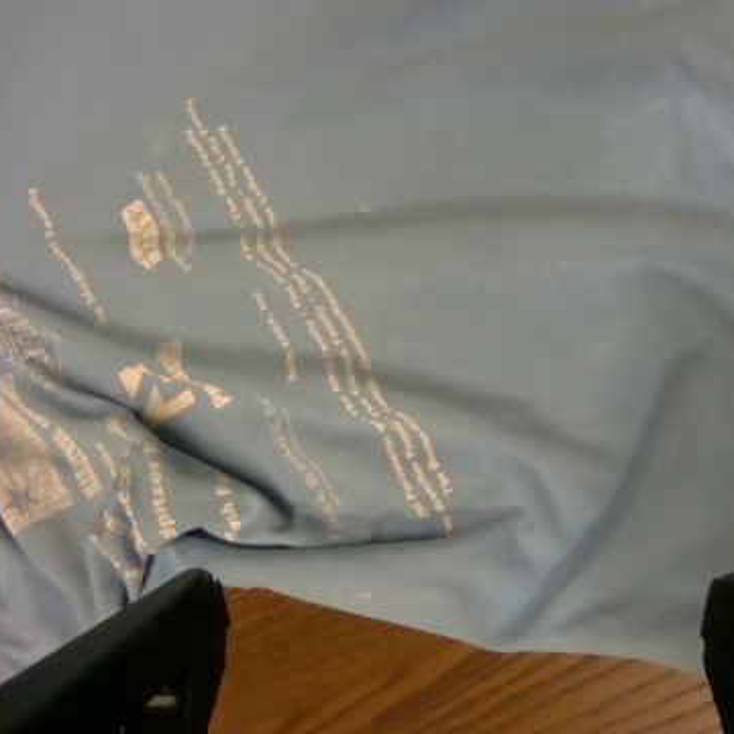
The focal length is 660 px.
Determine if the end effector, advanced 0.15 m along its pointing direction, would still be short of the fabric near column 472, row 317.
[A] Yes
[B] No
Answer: A
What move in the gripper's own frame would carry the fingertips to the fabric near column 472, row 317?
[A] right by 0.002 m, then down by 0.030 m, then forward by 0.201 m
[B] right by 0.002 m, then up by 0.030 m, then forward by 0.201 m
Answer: A
